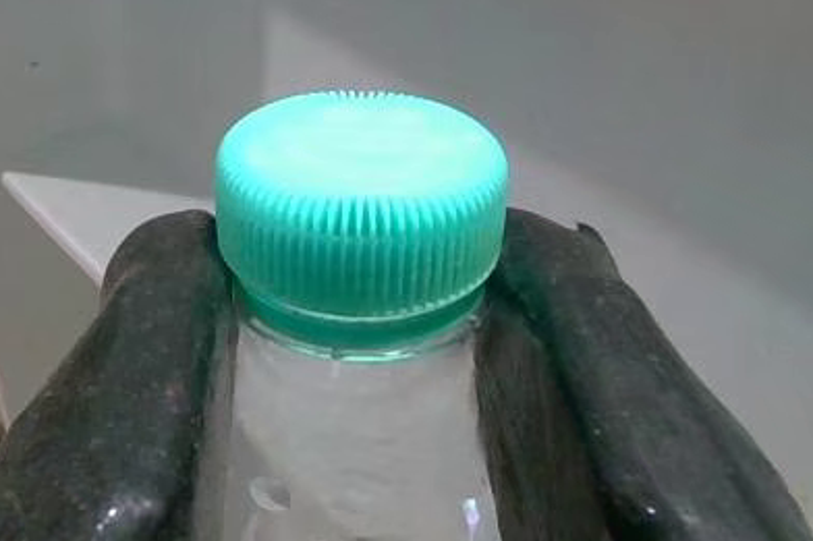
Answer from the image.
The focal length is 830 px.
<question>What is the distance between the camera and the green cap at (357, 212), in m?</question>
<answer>0.072 m</answer>
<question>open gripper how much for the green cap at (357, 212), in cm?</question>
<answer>2.8 cm</answer>
